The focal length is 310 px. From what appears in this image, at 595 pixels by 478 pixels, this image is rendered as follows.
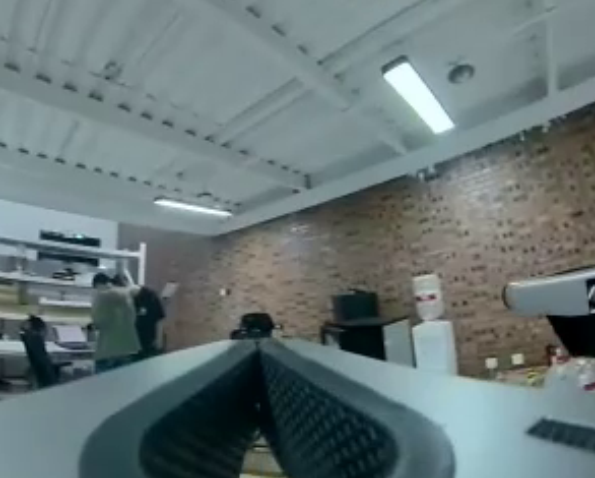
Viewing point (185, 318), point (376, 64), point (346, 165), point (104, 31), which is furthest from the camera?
point (185, 318)

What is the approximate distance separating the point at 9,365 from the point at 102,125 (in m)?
5.45

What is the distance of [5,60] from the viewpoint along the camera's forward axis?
205.4cm

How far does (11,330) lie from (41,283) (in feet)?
3.74

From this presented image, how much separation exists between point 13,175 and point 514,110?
8397 millimetres

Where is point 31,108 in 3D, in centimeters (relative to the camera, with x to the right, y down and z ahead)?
(-356.9, -161.4, 298.4)

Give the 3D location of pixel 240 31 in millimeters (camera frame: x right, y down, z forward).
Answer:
(-426, -1603, 2007)

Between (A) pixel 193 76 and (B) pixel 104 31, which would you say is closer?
(B) pixel 104 31

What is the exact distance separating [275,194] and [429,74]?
4.24m

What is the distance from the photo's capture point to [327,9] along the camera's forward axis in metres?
2.11

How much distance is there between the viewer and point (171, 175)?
5583mm

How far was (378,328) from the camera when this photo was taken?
208.1 centimetres

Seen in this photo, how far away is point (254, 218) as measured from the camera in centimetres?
681.7

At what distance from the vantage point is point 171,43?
2336 mm

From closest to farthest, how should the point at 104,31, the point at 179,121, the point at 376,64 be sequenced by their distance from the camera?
the point at 104,31
the point at 376,64
the point at 179,121

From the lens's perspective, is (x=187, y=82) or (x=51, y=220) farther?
(x=51, y=220)

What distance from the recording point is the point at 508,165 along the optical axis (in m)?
3.62

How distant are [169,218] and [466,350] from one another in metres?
6.29

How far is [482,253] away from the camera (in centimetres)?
383.0

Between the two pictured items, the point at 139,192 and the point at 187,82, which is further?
the point at 139,192

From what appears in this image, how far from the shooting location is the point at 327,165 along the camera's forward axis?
18.010 feet

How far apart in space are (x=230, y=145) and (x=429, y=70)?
2.96 meters

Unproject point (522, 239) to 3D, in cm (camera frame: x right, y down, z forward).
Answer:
(284.5, 9.4, 349.7)
